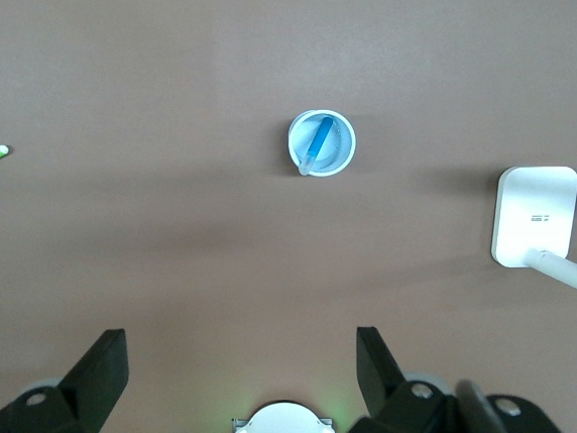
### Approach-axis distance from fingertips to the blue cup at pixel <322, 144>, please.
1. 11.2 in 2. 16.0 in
2. 16.0 in

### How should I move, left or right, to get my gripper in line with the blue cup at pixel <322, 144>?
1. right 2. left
1. right

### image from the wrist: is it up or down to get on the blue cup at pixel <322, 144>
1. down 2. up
2. up

